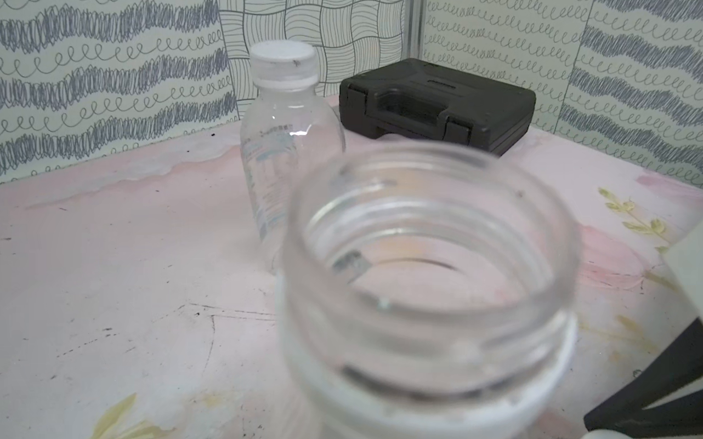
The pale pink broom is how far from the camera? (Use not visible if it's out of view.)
not visible
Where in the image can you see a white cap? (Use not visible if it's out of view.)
x=284, y=62
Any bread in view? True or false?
False
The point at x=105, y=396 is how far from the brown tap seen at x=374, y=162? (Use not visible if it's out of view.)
not visible
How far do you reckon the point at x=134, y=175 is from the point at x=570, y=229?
~0.488 m
